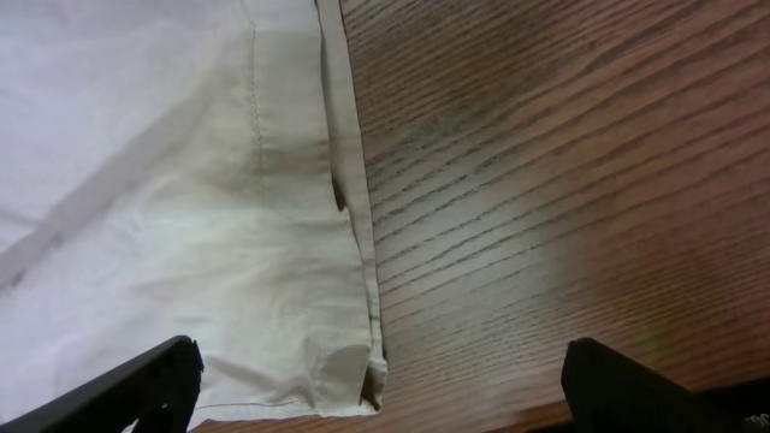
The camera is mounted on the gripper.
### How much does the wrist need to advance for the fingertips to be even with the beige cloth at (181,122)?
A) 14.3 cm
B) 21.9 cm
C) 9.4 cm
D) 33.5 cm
C

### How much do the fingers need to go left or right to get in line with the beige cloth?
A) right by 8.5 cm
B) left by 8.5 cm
B

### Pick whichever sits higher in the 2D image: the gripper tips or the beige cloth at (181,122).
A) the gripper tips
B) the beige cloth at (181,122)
B

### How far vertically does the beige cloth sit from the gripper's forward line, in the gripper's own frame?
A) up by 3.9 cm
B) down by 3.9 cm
A

